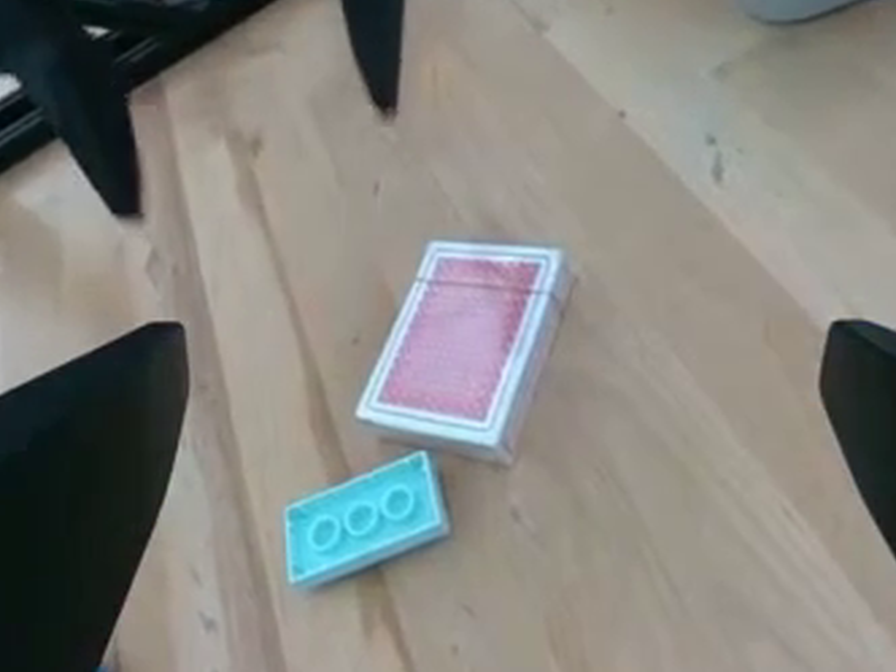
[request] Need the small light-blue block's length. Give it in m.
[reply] ~0.067 m
